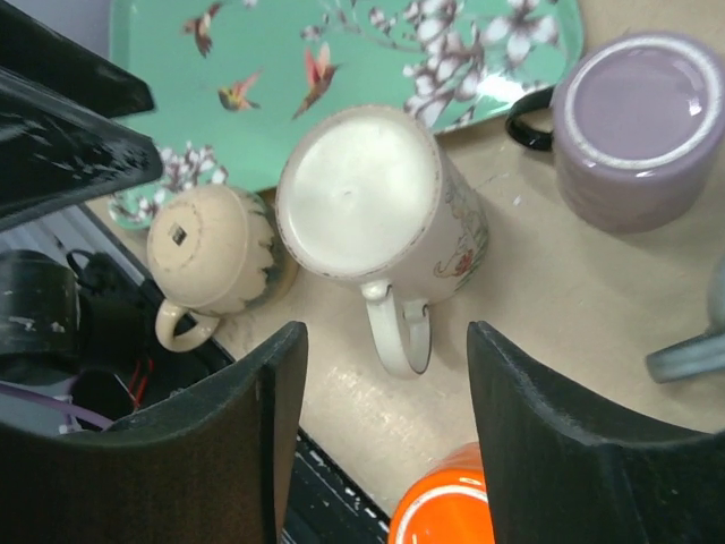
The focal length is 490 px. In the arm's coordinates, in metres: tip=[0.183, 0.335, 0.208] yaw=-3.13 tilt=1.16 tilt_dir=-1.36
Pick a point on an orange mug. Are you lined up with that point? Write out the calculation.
Orange mug: at (441, 516)
Where the gripper would land if lowered straight down: (508, 363)
Error right in the picture ≈ -0.022 m
Error up in the picture ≈ -0.080 m
Picture right, in the arm's axes = (cos(yaw), sin(yaw)) = (cos(-3.13), sin(-3.13)) = (-1.000, -0.012)
Picture up, in the arm's axes = (-sin(yaw), cos(yaw)) = (0.012, -1.000)
Move = error right * picture right + error up * picture up = -0.022 * (-1.000, -0.012) + (-0.080) * (0.012, -1.000) = (0.021, 0.080) m
New position = tip + move = (0.183, 0.335) + (0.021, 0.080) = (0.204, 0.415) m
Distance to move = sqrt(0.021^2 + 0.080^2) = 0.083 m
Lined up (within 0.02 m)? 0.083 >= 0.02, so no
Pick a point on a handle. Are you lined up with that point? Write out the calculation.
Handle: at (404, 359)
Where the gripper would land if lowered straight down: (508, 363)
Error right in the picture ≈ -0.043 m
Error up in the picture ≈ -0.002 m
Picture right, in the arm's axes = (cos(yaw), sin(yaw)) = (cos(-3.13), sin(-3.13)) = (-1.000, -0.012)
Picture up, in the arm's axes = (-sin(yaw), cos(yaw)) = (0.012, -1.000)
Move = error right * picture right + error up * picture up = -0.043 * (-1.000, -0.012) + (-0.002) * (0.012, -1.000) = (0.043, 0.003) m
New position = tip + move = (0.183, 0.335) + (0.043, 0.003) = (0.226, 0.338) m
Distance to move = sqrt(0.043^2 + 0.003^2) = 0.043 m
Lined up (within 0.02 m)? 0.043 >= 0.02, so no
